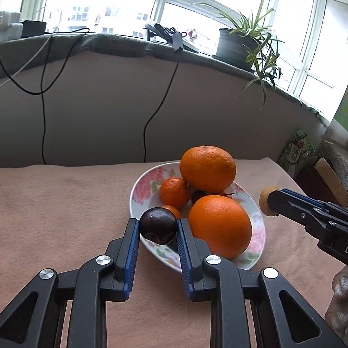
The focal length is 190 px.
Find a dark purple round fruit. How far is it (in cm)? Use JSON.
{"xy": [158, 224], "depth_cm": 11.2}
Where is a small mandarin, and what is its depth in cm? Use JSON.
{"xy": [174, 192], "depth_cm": 22.6}
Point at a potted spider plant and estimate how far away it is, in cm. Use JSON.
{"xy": [248, 41], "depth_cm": 36.5}
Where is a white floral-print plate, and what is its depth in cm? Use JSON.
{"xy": [145, 186], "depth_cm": 23.8}
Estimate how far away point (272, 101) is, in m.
0.521
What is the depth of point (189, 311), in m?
0.150
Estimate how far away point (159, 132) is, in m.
0.452
